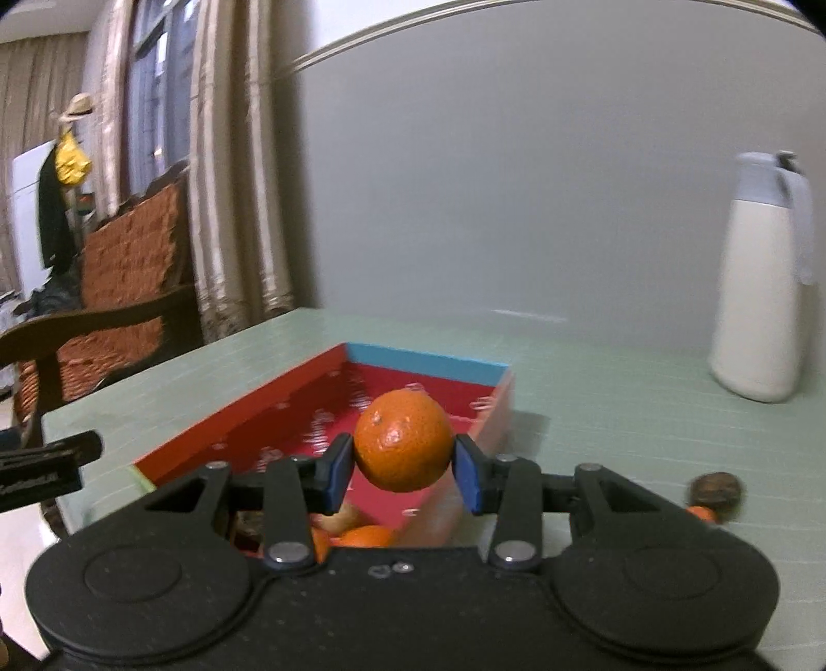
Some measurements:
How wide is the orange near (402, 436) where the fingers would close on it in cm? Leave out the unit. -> 3.2
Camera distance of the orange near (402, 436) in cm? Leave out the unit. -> 11.6
